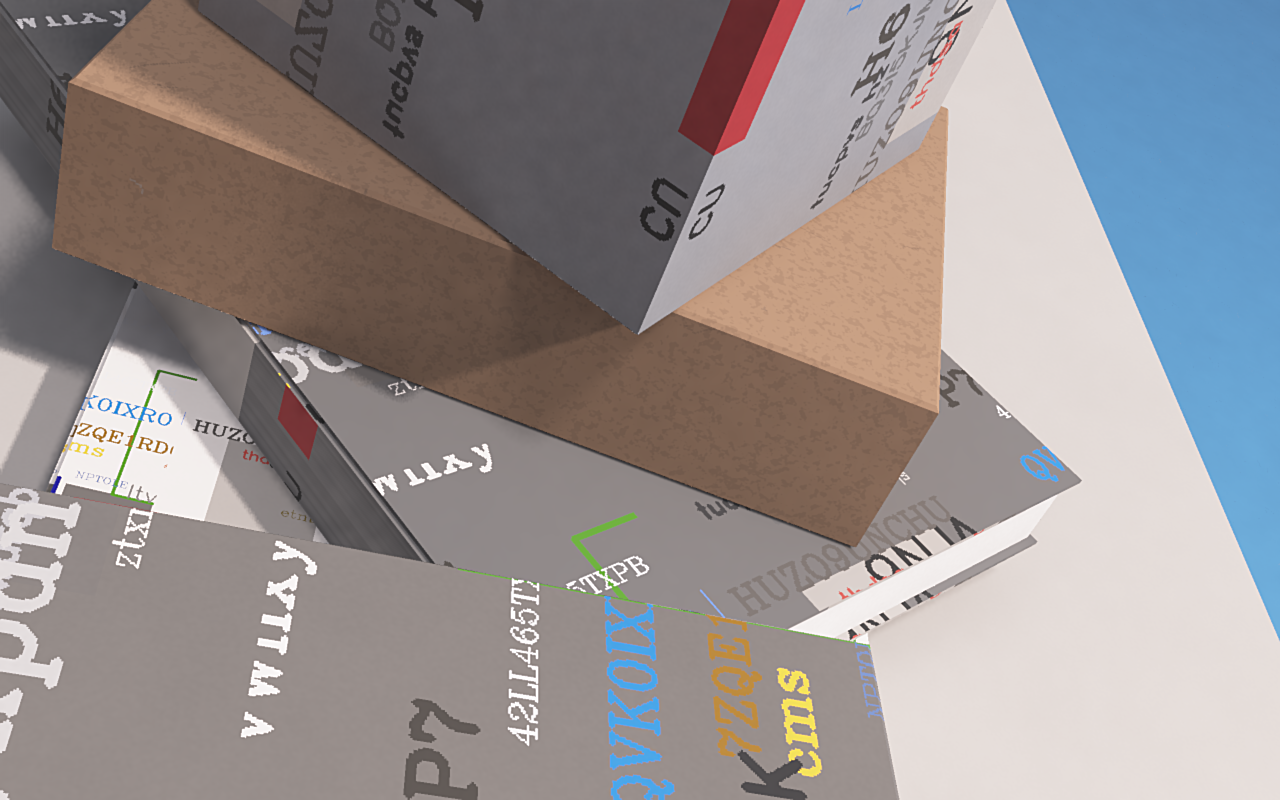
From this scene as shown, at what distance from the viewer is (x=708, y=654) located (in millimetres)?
187

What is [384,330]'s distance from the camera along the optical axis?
0.28 m

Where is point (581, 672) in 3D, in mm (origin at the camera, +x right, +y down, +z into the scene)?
(-7, 31, 178)

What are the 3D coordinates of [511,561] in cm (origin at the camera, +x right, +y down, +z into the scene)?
(-2.2, 2.7, 26.3)

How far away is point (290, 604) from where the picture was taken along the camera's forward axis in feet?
0.56

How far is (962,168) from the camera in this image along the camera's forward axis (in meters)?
0.50

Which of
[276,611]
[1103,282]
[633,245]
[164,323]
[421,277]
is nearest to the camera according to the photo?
[276,611]

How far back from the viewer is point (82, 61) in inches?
12.86

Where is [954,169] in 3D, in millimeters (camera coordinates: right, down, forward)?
(100, -73, 494)

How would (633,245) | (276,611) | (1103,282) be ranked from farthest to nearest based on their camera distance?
(1103,282) → (633,245) → (276,611)

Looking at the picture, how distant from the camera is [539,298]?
10.61 inches

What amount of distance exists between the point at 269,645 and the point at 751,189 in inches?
4.89

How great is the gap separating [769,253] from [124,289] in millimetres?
141

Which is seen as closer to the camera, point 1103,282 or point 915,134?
point 915,134

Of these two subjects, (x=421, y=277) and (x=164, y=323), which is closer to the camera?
(x=421, y=277)

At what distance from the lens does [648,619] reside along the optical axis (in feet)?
0.62

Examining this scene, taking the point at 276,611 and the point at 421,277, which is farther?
the point at 421,277

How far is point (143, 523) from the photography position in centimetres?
17.4

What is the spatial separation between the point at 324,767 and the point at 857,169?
18.4cm

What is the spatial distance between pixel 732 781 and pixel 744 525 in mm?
116

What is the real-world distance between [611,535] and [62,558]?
12.3 centimetres

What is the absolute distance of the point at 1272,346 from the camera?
1.78m

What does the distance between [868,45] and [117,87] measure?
12.7 centimetres
